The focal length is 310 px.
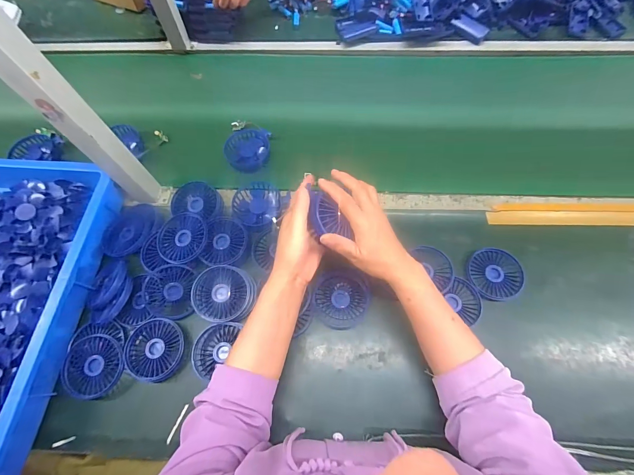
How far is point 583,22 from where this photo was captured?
2.364 ft

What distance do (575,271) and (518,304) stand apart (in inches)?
4.35

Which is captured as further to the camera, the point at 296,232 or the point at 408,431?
the point at 408,431

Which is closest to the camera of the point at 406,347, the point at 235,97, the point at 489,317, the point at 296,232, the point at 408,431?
the point at 296,232

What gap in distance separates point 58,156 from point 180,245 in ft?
1.205

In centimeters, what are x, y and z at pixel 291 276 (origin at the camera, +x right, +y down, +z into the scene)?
(-3.2, 4.9, 39.2)

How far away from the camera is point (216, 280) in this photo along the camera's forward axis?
19.93 inches

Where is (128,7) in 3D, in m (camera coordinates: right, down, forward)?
(-0.484, -0.592, 0.801)

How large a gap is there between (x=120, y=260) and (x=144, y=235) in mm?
56

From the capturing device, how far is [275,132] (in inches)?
29.68

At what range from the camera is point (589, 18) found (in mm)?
721

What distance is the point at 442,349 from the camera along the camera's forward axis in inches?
15.64

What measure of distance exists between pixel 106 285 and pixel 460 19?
922mm

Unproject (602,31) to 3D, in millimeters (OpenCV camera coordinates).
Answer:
(647, -467, 706)

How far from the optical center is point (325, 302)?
50.3 centimetres

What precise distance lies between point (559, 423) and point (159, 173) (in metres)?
0.825

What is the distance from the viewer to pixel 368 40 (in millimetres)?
744

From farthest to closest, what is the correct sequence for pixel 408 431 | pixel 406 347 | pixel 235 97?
pixel 235 97 > pixel 406 347 > pixel 408 431

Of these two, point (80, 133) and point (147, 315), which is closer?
point (80, 133)

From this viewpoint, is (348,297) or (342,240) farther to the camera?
(348,297)

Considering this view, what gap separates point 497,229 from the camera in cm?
55.7

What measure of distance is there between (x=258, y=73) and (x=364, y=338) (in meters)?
0.589

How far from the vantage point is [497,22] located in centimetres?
73.5
